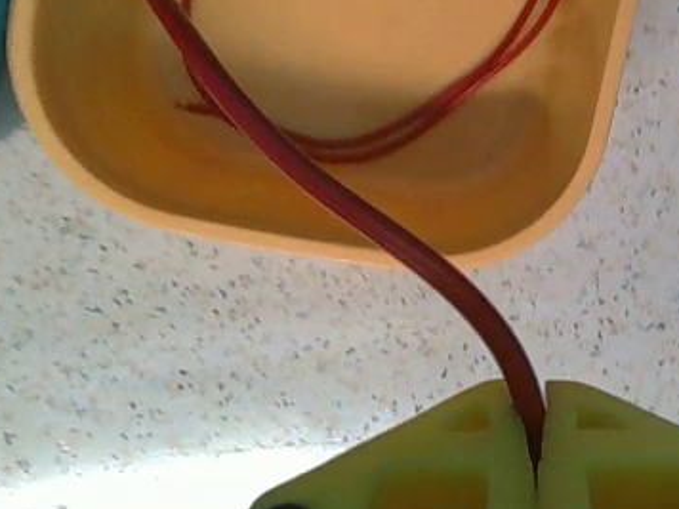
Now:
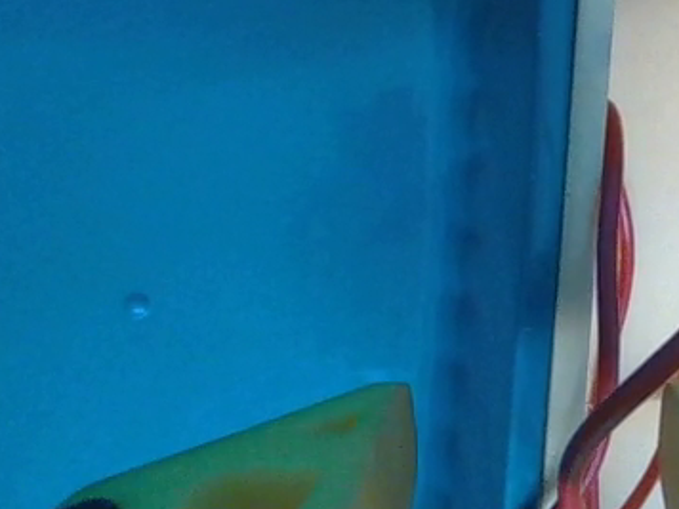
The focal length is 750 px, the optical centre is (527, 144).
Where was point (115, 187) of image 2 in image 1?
out of view
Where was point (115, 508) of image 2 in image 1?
on the gripper
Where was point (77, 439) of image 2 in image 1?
out of view
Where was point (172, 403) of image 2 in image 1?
out of view
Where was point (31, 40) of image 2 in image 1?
out of view
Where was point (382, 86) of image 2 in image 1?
out of view
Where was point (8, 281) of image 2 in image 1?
out of view
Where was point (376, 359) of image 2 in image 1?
out of view
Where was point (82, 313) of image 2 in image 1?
out of view
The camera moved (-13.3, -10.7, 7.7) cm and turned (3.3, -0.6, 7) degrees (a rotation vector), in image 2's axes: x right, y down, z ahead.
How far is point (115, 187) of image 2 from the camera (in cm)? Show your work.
Same point in image 1: out of view, so can't triangulate
Depth: about 16.4 cm
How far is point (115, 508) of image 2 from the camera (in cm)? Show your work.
Same point in image 1: it moves with the camera, so can't triangulate
Depth: about 6.3 cm
